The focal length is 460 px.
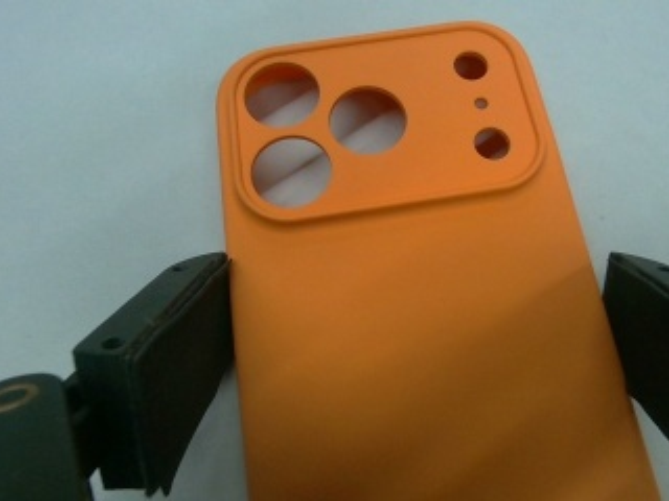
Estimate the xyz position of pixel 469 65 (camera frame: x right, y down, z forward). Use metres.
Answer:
(0.029, -0.040, 0.095)

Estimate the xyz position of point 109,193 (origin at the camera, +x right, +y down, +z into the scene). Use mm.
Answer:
(-54, -14, 114)

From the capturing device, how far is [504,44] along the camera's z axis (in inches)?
3.62

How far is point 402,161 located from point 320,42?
3.2 cm

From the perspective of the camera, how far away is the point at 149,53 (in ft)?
0.41

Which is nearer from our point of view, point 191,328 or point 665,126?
point 191,328

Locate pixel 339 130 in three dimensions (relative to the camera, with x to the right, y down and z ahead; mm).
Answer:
(1, -27, 101)

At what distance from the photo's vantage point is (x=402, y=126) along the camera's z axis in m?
0.10

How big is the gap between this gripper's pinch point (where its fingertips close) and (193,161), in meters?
0.06

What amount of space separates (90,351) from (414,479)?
5.9cm

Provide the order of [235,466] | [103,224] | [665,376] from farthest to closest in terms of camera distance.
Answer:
[103,224]
[235,466]
[665,376]

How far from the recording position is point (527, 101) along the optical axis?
0.285 feet

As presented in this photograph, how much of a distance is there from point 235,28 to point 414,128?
67 millimetres

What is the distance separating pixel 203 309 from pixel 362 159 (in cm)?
4.0

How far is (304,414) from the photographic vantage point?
3.36 inches

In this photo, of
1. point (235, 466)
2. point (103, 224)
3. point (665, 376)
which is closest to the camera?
point (665, 376)

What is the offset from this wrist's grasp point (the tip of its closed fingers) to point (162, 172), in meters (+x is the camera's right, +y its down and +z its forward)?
(-0.060, -0.027, 0.002)

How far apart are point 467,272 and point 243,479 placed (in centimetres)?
5.8

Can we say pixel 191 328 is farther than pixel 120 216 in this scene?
No

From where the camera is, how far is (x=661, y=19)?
116 millimetres

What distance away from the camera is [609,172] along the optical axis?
0.11 meters

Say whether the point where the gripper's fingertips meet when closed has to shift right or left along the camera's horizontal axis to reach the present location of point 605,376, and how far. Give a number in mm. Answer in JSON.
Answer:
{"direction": "right", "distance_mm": 31}

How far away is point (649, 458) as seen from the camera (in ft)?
0.27

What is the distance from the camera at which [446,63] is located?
91mm

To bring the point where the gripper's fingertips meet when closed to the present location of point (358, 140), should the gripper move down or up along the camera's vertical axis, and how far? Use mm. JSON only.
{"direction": "up", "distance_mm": 32}

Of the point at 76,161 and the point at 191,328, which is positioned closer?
the point at 191,328

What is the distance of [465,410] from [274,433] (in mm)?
35
